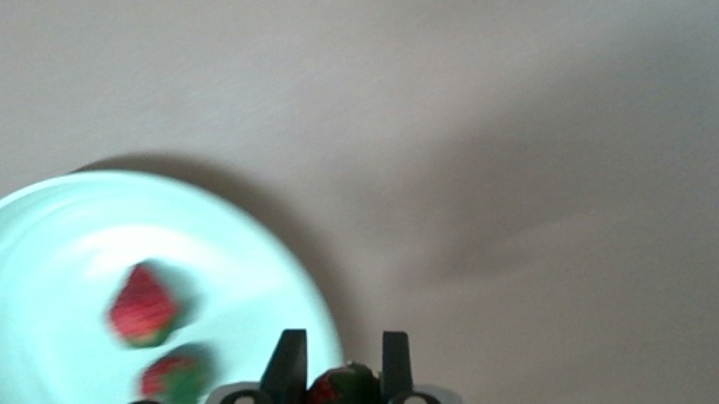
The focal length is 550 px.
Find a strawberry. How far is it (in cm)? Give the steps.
Pixel: (143, 312)
Opposite edges: (128, 342), (160, 283)
Span in pixels = sqrt((160 - 128)**2 + (342 - 283)**2) = 67 px
Actual span ~ 2.9 cm
Distance = focal length * actual span / span in pixels = 550 * 2.9 / 67 = 23.8 cm
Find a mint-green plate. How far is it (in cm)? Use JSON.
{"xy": [25, 361], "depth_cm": 27.4}
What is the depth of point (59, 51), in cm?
24.8
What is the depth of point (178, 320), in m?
0.25
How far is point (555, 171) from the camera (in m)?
0.25
